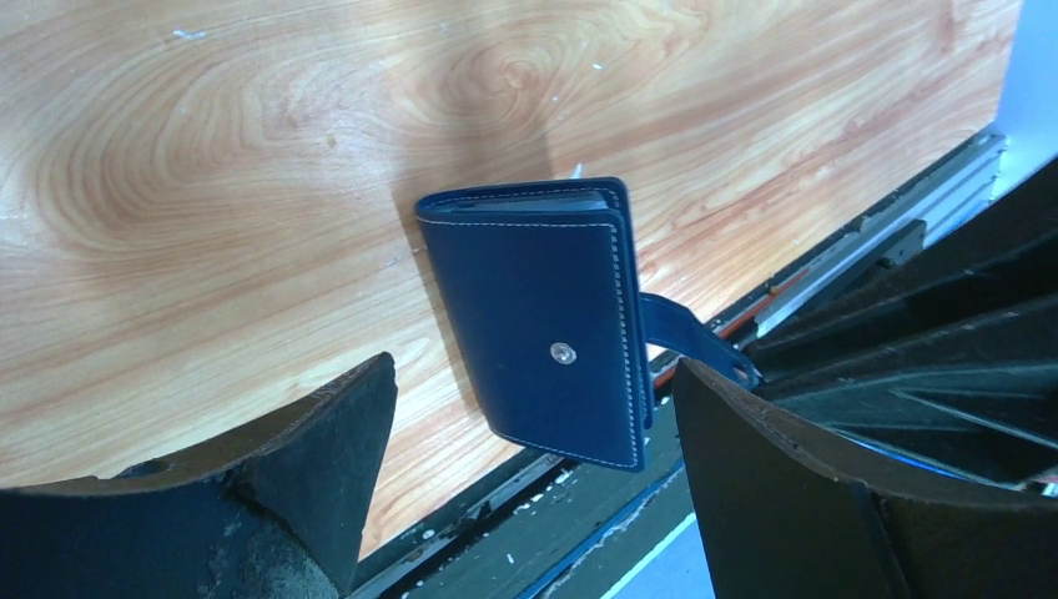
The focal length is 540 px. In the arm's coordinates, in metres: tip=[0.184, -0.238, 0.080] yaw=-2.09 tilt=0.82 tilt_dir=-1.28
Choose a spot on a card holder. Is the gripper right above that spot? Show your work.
Card holder: pixel (557, 321)
Spot straight below the gripper: (420, 299)
Gap right in the picture ≈ 0.027 m
Gap up in the picture ≈ 0.001 m
Picture right, in the arm's axes = (cos(yaw), sin(yaw)) = (cos(-2.09), sin(-2.09)) = (-0.496, -0.868)
Picture up, in the arm's axes = (-sin(yaw), cos(yaw)) = (0.868, -0.496)
Move = gap right × picture right + gap up × picture up = 0.027 × (-0.496, -0.868) + 0.001 × (0.868, -0.496) = (-0.013, -0.024) m
Goal = tip + move = (0.184, -0.238) + (-0.013, -0.024) = (0.171, -0.262) m
Length of the move = √((-0.013)² + (-0.024)²) = 0.027 m
Lined up (within 0.02 m)? 0.027 ≥ 0.02, so no
